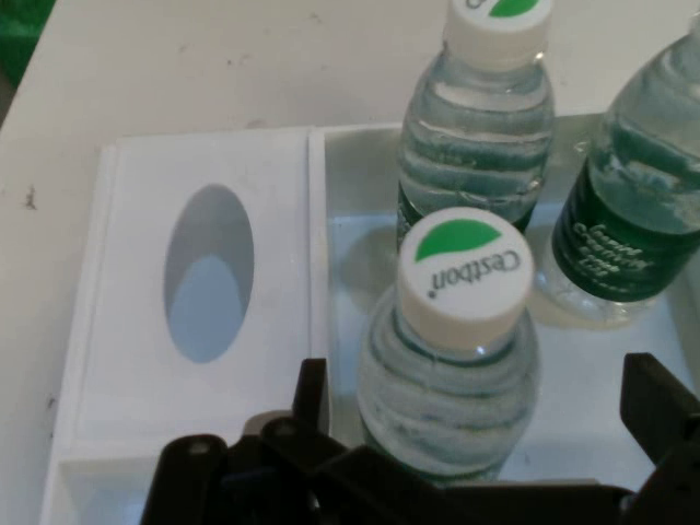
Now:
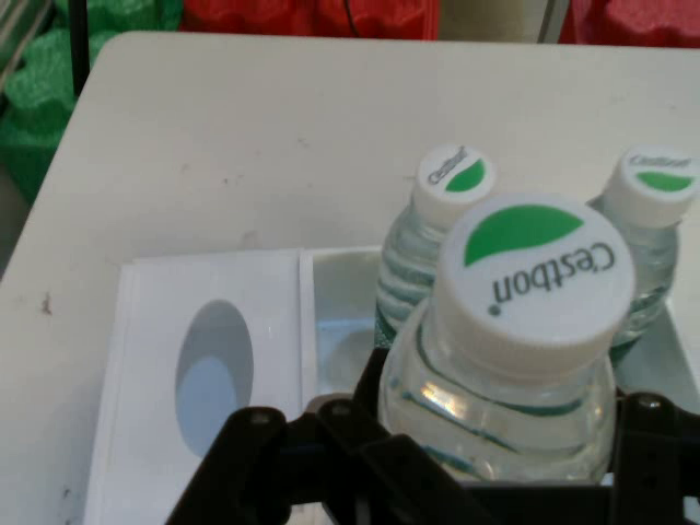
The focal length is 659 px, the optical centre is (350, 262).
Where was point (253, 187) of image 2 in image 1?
[260, 69]
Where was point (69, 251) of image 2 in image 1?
[55, 141]
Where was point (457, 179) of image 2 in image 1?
[504, 3]
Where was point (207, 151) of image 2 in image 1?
[208, 29]
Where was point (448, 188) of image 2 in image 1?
[493, 13]
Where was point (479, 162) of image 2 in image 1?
out of view
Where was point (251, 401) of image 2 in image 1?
[251, 301]
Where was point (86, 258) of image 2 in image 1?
[75, 149]
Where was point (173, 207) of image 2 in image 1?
[170, 92]
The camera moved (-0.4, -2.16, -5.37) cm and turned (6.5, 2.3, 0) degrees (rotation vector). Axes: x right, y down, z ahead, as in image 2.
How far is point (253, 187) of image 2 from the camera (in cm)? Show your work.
In image 1: (260, 69)
Lens distortion: small
With the camera's turn undone = (260, 69) rotated by (-6.5, -2.3, 0) degrees = (236, 147)
Parallax in y = 147 - 187 = -40 px
Pixels from centre = 147 - 262 = -115 px
Depth = (focal length * move down - pixels from centre * move ahead) / parallax = (659 * (-2.16) - (-115) * (-5.37)) / (-40) = (-1423.44 - 617.55) / (-40) = -2040.99 / (-40) = 51.0 cm
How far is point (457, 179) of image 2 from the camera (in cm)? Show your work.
In image 1: (504, 3)
Lens distortion: small
With the camera's turn undone = (504, 3) rotated by (-6.5, -2.3, 0) degrees = (471, 88)
Parallax in y = 88 - 179 = -91 px
Pixels from centre = 88 - 262 = -174 px
Depth = (focal length * move down - pixels from centre * move ahead) / parallax = (659 * (-2.16) - (-174) * (-5.37)) / (-91) = (-1423.44 - 934.38) / (-91) = -2357.82 / (-91) = 25.9 cm
